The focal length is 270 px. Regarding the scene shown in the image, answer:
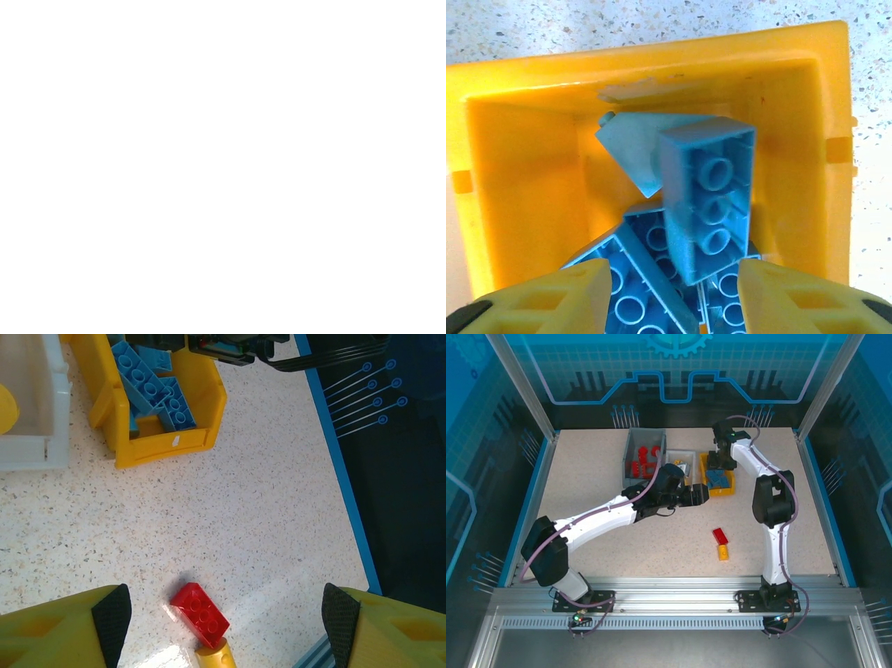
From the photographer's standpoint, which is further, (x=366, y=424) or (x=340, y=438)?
(x=340, y=438)

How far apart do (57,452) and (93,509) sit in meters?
0.066

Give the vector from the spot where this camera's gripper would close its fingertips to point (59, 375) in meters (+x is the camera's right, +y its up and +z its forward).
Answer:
(-0.115, 0.121, 0.094)

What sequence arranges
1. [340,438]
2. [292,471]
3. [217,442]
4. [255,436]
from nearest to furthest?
[217,442]
[255,436]
[292,471]
[340,438]

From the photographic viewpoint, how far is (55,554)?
23.0 centimetres

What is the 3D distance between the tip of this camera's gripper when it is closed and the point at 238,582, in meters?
0.262

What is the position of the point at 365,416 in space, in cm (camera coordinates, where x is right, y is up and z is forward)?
(29.4, 17.4, 55.5)

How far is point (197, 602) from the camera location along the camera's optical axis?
0.280 metres

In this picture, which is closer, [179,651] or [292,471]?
[179,651]

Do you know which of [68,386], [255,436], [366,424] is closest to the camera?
[68,386]

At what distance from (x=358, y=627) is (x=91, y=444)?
27.2 cm

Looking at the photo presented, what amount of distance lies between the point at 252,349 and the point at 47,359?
0.147 meters

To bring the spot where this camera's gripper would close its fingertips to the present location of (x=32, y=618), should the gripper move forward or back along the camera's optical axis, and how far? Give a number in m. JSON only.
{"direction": "back", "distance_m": 0.026}

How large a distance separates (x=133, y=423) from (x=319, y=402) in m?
0.453

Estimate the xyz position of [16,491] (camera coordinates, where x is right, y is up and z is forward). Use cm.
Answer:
(-17.1, 0.7, 22.2)

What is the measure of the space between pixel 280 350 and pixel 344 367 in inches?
6.17

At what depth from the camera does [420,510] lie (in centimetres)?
51.4

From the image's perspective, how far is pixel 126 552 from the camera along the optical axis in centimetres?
26.7

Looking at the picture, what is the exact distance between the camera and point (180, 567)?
300mm

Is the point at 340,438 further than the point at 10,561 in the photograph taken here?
Yes

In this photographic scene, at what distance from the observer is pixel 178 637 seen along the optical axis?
0.927 ft

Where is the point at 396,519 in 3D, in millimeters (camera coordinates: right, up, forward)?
(353, -38, 548)

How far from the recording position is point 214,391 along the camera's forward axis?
28.1cm

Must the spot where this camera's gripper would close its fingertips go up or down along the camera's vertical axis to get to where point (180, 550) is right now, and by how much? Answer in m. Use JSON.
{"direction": "down", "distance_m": 0.022}

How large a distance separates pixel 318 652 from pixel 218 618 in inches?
8.76

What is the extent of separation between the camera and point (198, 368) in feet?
0.939

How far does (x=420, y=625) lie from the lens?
0.220 ft
